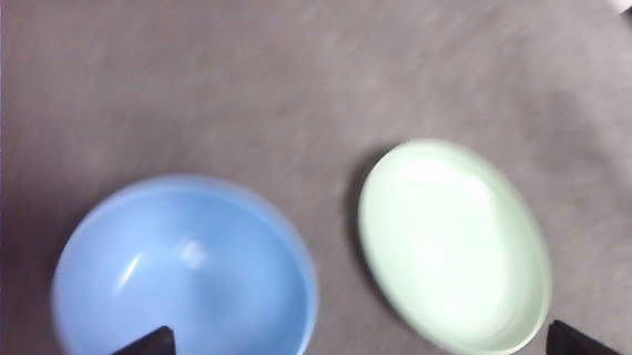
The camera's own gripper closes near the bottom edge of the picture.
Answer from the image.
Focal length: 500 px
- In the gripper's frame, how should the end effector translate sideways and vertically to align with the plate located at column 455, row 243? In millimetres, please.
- Shift 83 millimetres right and 112 millimetres down.
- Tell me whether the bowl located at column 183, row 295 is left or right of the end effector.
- Left for the bowl located at column 183, row 295.
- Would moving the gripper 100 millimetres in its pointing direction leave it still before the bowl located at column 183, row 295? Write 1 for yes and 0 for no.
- 1
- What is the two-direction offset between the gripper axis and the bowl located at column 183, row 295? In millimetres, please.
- The gripper should go 118 millimetres left and 93 millimetres down.
